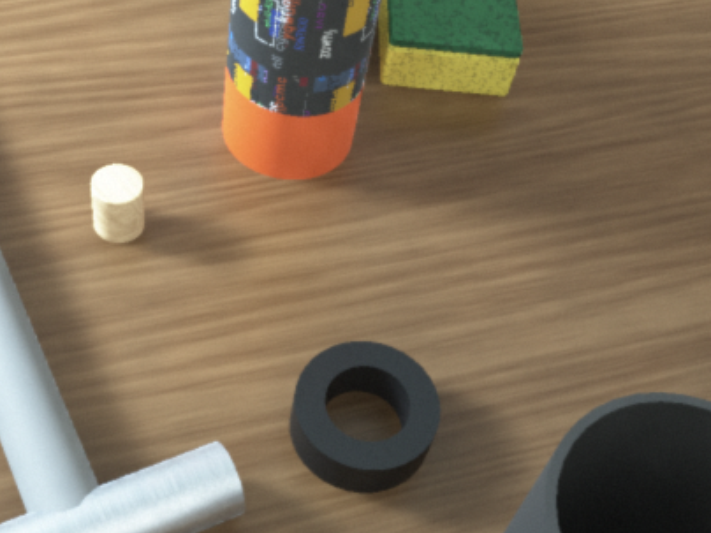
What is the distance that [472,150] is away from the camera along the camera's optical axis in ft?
1.700

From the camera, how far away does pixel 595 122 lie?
1.777 feet

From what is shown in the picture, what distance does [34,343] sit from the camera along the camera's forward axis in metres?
0.399

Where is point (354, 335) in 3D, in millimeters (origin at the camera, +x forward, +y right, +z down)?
(446, 0, 28)

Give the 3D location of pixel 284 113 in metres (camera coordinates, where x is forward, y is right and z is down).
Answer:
(0.458, -0.030, -0.064)

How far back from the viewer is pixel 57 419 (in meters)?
0.379

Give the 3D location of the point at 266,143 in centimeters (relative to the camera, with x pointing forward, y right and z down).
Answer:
(47.5, -3.8, -5.3)

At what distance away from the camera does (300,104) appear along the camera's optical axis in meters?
0.454

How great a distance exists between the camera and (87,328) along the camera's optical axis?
0.430 m

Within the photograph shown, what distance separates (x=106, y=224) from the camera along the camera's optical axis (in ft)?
1.468

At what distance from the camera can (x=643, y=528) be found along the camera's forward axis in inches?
14.49

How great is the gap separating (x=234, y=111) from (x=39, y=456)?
0.178m

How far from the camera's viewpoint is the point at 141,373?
16.59 inches
